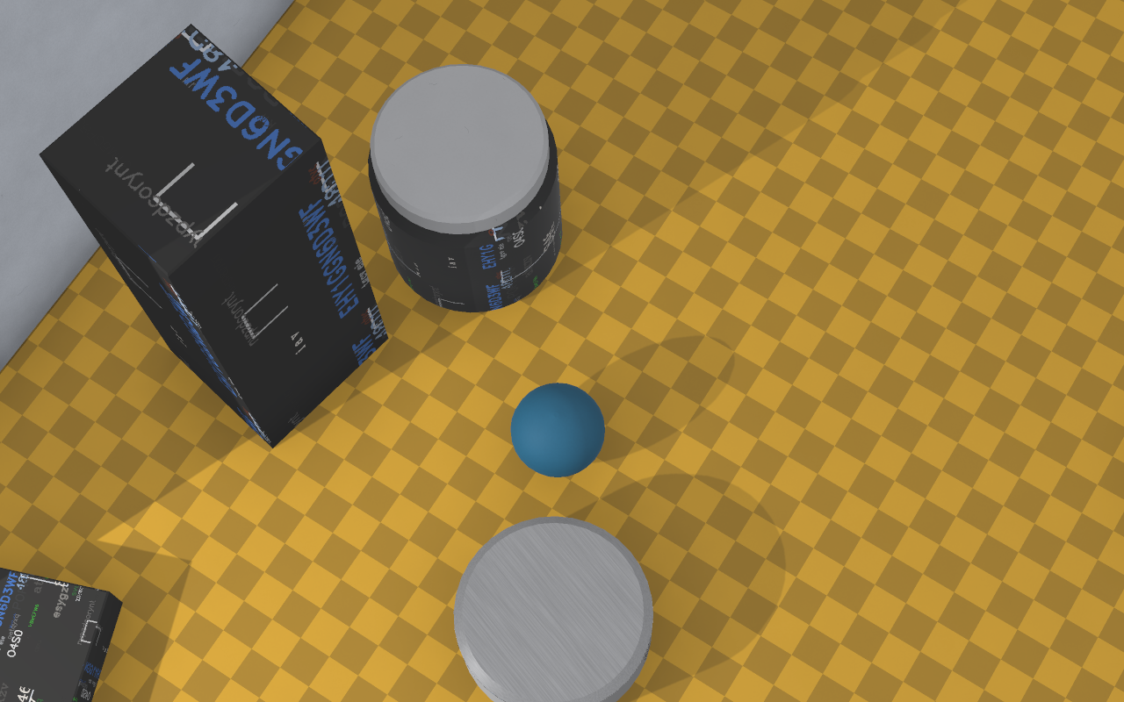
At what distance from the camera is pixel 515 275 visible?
0.790m

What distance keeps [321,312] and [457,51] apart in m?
0.197

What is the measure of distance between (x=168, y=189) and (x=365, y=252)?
0.217m

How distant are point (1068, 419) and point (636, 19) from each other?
290 millimetres

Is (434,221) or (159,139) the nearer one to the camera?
(159,139)

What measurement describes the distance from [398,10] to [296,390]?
0.222 m

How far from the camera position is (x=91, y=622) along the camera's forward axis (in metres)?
0.751

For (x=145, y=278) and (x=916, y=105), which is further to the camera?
(x=916, y=105)

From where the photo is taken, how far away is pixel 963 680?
0.755 meters

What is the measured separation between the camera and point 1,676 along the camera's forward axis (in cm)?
74.4

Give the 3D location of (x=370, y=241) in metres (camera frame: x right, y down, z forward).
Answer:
(-0.093, -0.053, 0.838)

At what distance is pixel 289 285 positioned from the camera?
695 mm

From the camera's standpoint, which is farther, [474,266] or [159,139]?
[474,266]

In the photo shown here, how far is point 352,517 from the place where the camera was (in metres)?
0.789

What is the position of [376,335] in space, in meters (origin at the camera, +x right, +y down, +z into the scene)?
(-0.086, -0.007, 0.804)

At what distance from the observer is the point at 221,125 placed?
63.3cm

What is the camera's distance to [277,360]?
0.736m
